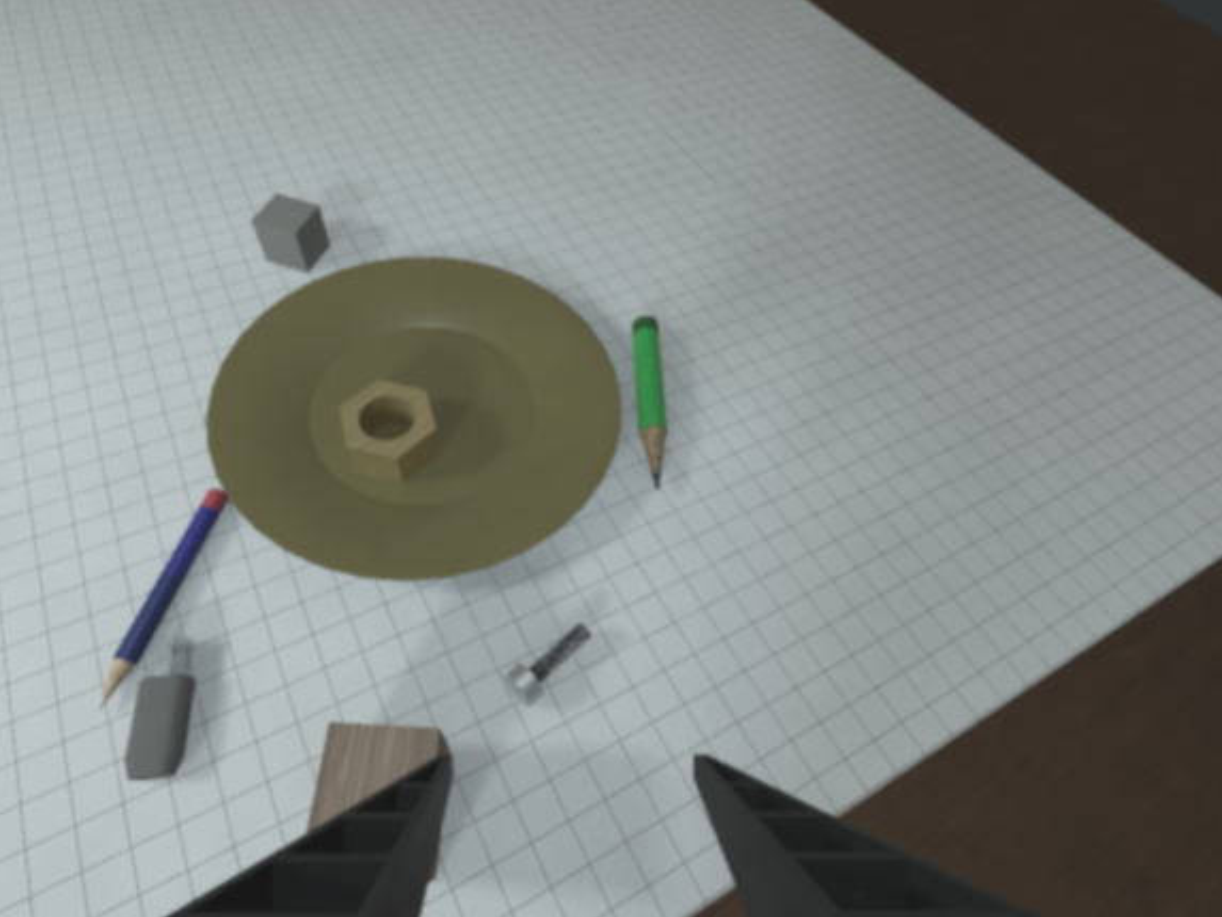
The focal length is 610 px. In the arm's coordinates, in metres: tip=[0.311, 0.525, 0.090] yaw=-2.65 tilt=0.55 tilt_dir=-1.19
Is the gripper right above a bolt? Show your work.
Bolt: at (544, 666)
Going straight down, the gripper lands at: (546, 794)
Error right in the picture ≈ -0.001 m
Error up in the picture ≈ 0.044 m
Picture right, in the arm's axes = (cos(yaw), sin(yaw)) = (cos(-2.65), sin(-2.65)) = (-0.882, -0.472)
Picture up, in the arm's axes = (-sin(yaw), cos(yaw)) = (0.472, -0.882)
Move = error right · picture right + error up · picture up = -0.001 · (-0.882, -0.472) + 0.044 · (0.472, -0.882) = (0.022, -0.038) m
Target = tip + move = (0.311, 0.525) + (0.022, -0.038) = (0.333, 0.487) m
Length of the move = √(0.022² + (-0.038)²) = 0.044 m
Lined up (within 0.02 m)? 0.044 ≥ 0.02, so no
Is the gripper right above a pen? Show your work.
Pen: at (163, 591)
Going straight down, the gripper lands at: (546, 794)
Error right in the picture ≈ -0.151 m
Error up in the picture ≈ 0.071 m
Picture right, in the arm's axes = (cos(yaw), sin(yaw)) = (cos(-2.65), sin(-2.65)) = (-0.882, -0.472)
Picture up, in the arm's axes = (-sin(yaw), cos(yaw)) = (0.472, -0.882)
Move = error right · picture right + error up · picture up = -0.151 · (-0.882, -0.472) + 0.071 · (0.472, -0.882) = (0.167, 0.009) m
Target = tip + move = (0.311, 0.525) + (0.167, 0.009) = (0.478, 0.534) m
Length of the move = √(0.167² + 0.009²) = 0.167 m
Lined up (within 0.02 m)? 0.167 ≥ 0.02, so no
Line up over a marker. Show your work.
Marker: at (649, 391)
Going straight down, the gripper lands at: (546, 794)
Error right in the picture ≈ 0.050 m
Error up in the picture ≈ 0.178 m
Picture right, in the arm's axes = (cos(yaw), sin(yaw)) = (cos(-2.65), sin(-2.65)) = (-0.882, -0.472)
Picture up, in the arm's axes = (-sin(yaw), cos(yaw)) = (0.472, -0.882)
Move = error right · picture right + error up · picture up = 0.050 · (-0.882, -0.472) + 0.178 · (0.472, -0.882) = (0.040, -0.181) m
Target = tip + move = (0.311, 0.525) + (0.040, -0.181) = (0.351, 0.344) m
Length of the move = √(0.040² + (-0.181)²) = 0.185 m
Lined up to begin with (within 0.02 m)? 0.185 ≥ 0.02, so no
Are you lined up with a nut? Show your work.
Nut: at (382, 412)
Going straight down, the gripper lands at: (546, 794)
Error right in the picture ≈ -0.076 m
Error up in the picture ≈ 0.159 m
Picture right, in the arm's axes = (cos(yaw), sin(yaw)) = (cos(-2.65), sin(-2.65)) = (-0.882, -0.472)
Picture up, in the arm's axes = (-sin(yaw), cos(yaw)) = (0.472, -0.882)
Move = error right · picture right + error up · picture up = -0.076 · (-0.882, -0.472) + 0.159 · (0.472, -0.882) = (0.142, -0.104) m
Target = tip + move = (0.311, 0.525) + (0.142, -0.104) = (0.453, 0.421) m
Length of the move = √(0.142² + (-0.104)²) = 0.176 m
Lined up (within 0.02 m)? 0.176 ≥ 0.02, so no
